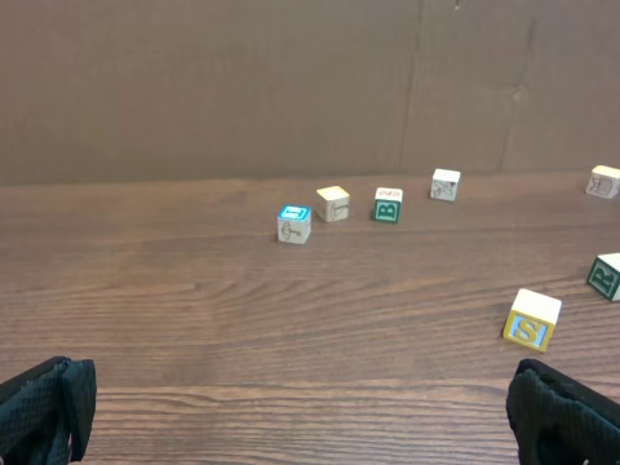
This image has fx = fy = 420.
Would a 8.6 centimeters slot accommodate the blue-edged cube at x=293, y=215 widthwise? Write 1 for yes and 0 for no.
1
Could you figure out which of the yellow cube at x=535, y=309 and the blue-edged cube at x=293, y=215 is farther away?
blue-edged cube
